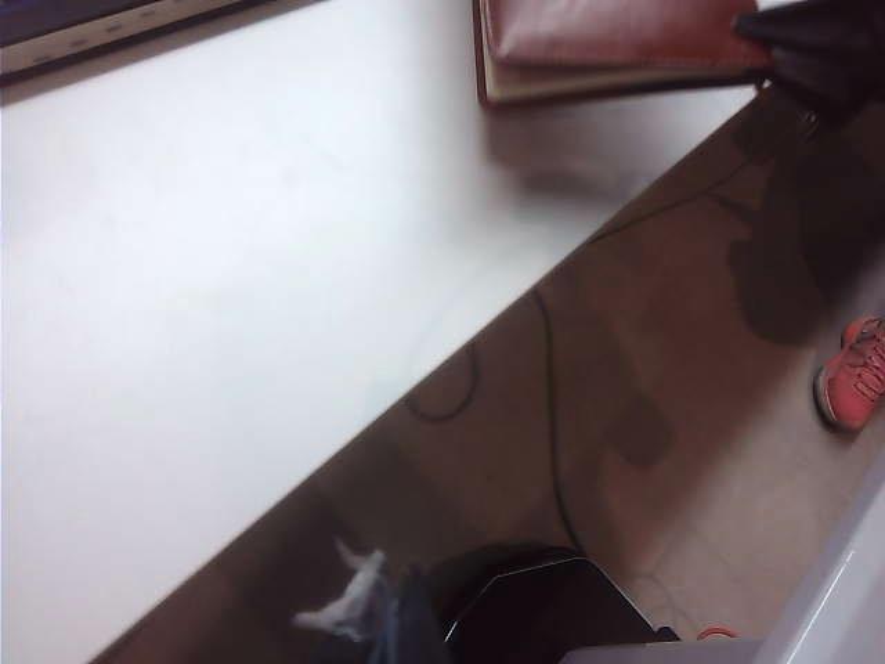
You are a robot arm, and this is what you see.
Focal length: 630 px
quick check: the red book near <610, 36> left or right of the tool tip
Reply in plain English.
Easy: right.
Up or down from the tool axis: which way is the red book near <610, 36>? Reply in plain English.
Move up.
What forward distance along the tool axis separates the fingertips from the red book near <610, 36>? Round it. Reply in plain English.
About 28 cm, forward only.
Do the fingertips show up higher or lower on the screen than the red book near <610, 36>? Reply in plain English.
In the image, the fingertips appear lower than the red book near <610, 36>.
